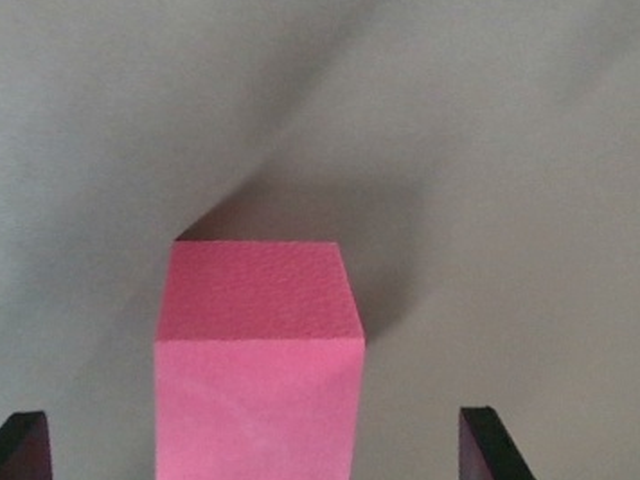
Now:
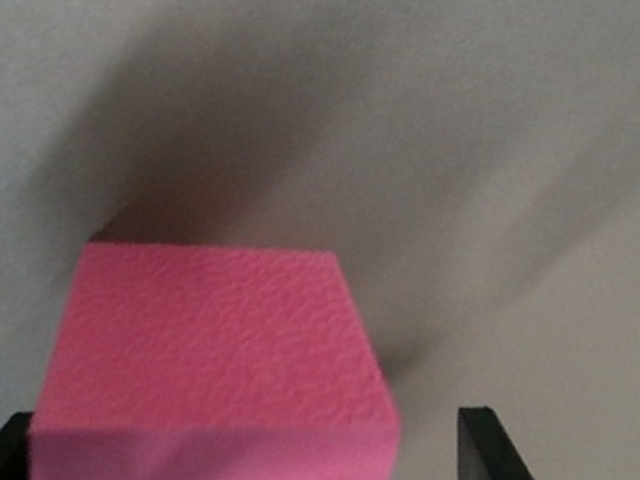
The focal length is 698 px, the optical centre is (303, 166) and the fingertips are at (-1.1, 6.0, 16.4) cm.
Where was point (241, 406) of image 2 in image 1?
[271, 330]
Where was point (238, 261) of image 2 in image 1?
[272, 250]
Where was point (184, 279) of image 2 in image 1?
[237, 261]
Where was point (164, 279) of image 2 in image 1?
[224, 262]
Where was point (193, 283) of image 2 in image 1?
[243, 263]
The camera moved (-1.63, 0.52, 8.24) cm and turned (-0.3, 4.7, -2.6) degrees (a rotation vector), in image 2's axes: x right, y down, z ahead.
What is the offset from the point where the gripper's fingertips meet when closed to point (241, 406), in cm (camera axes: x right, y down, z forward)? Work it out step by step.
Match in image 1: (271, 330)
Lens distortion: small
Corrected for the turn = (271, 330) rotated by (0.3, -4.7, 2.6) degrees = (206, 324)
Shift in y = 324 - 406 = -82 px
Pixels from centre = 324 - 166 = 158 px
Depth = (focal length · move down - pixels from centre · move ahead) / shift = (698 · 0.52 - 158 · 8.24) / (-82) = (362.96 - 1301.92) / (-82) = -938.96 / (-82) = 11.5 cm
Right of the camera = (x - centre x) · depth / focal length = (241 - 303) · 11.5 / 698 = -1.0 cm
Down from the camera = (y - centre y) · depth / focal length = (406 - 166) · 11.5 / 698 = 4.0 cm
From the fingertips = (right, down, depth) - fingertips = (-1.0, 4.0, 11.5) - (-1.1, 6.0, 16.4) = (0.1, -2.0, -4.9) cm
Between the fingers? no
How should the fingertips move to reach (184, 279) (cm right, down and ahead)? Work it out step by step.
Match in image 1: (237, 261)
Lens distortion: small
Corrected for the turn = (237, 261) rotated by (0.3, -4.7, 2.6) degrees = (175, 254)
Shift in y = 254 - 279 = -25 px
Pixels from centre = 254 - 166 = 88 px
Depth = (focal length · move down - pixels from centre · move ahead) / shift = (698 · 0.52 - 88 · 8.24) / (-25) = (362.96 - 725.12) / (-25) = -362.16 / (-25) = 14.5 cm
Right of the camera = (x - centre x) · depth / focal length = (184 - 303) · 14.5 / 698 = -2.5 cm
Down from the camera = (y - centre y) · depth / focal length = (279 - 166) · 14.5 / 698 = 2.3 cm
From the fingertips = (right, down, depth) - fingertips = (-2.5, 2.3, 14.5) - (-1.1, 6.0, 16.4) = (-1.4, -3.7, -1.9) cm
Between the fingers? no
